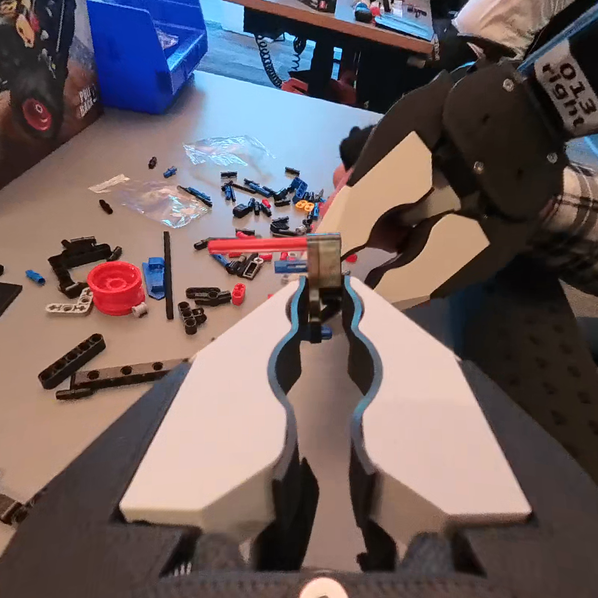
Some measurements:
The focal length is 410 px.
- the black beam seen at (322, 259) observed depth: 0.141 m
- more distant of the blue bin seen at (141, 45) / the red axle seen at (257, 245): The blue bin
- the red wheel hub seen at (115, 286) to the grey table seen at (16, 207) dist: 0.138 m
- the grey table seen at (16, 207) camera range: 0.337 m
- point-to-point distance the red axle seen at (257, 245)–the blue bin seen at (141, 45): 0.413 m
